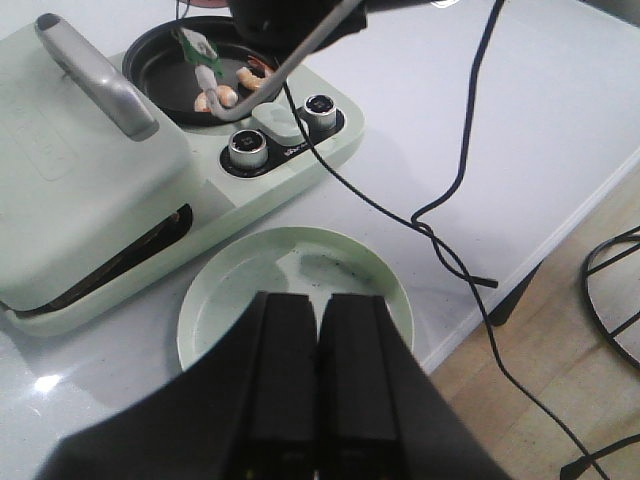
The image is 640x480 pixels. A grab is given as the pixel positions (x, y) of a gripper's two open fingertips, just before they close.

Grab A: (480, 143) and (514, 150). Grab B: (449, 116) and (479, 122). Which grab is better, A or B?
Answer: B

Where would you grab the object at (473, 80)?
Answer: [[451, 124], [477, 129]]

